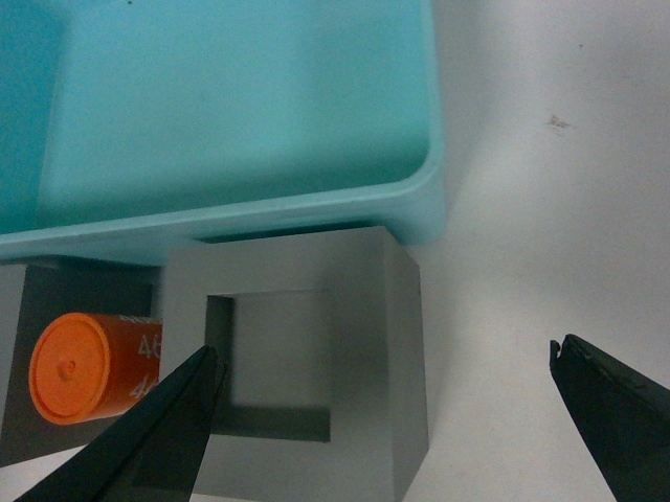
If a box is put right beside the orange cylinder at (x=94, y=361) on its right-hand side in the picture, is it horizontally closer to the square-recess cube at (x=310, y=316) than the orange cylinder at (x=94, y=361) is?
Yes.
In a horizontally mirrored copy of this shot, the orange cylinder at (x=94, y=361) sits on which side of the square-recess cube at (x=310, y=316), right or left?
Right.
